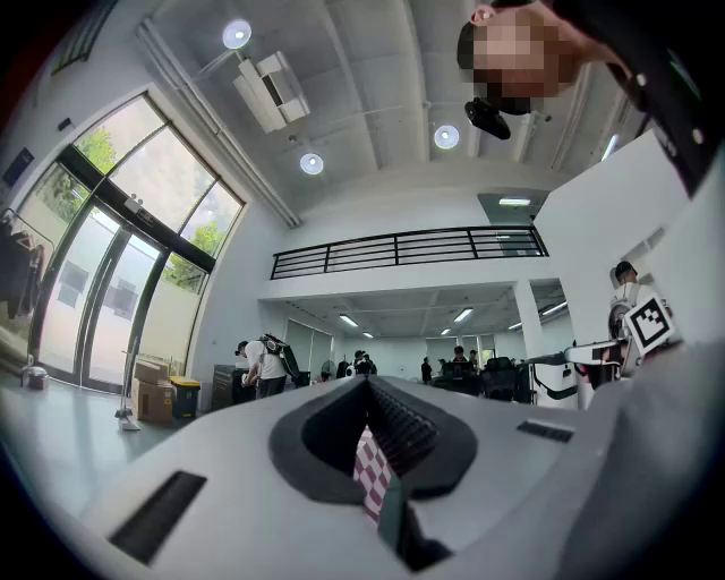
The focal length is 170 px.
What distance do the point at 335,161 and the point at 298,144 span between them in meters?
1.09

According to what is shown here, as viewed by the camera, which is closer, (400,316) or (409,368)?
(400,316)

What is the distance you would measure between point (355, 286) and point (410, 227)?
5.964 ft

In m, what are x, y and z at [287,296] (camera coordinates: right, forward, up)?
(-1.564, 3.368, -0.112)

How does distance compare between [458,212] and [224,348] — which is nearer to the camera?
[224,348]

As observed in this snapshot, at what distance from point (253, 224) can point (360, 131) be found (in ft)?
11.35

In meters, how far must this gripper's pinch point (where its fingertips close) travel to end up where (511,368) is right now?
2.61

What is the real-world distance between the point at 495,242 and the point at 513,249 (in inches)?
15.19

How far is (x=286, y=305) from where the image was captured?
14.750 feet

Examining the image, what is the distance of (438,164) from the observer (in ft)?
12.60

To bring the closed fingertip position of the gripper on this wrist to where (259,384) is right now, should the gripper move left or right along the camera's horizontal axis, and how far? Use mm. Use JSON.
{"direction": "left", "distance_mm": 1421}

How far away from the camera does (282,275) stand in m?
4.01

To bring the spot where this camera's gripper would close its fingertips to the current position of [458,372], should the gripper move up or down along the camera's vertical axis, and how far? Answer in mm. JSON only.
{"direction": "down", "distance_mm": 729}

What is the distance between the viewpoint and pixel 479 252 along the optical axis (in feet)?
9.39

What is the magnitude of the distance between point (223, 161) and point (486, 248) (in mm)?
5684

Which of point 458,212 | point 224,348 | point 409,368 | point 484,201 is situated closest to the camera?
point 224,348

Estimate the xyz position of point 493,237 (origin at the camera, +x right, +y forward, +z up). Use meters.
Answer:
(2.639, 2.868, 1.084)

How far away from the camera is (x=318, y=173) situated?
4.21 meters

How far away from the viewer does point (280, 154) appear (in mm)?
3540

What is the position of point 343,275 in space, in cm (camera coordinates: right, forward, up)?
(-35.1, 316.1, 28.1)

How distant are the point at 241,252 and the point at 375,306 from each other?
3.42 meters

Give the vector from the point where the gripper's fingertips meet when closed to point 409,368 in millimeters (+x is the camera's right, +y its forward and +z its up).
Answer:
(1953, 6522, -3209)

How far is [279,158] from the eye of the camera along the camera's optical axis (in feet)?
11.89

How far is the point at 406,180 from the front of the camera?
3893mm

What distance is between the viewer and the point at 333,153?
3.77 meters

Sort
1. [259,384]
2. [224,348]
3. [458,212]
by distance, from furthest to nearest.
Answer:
[458,212]
[224,348]
[259,384]

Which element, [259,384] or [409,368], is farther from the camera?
[409,368]
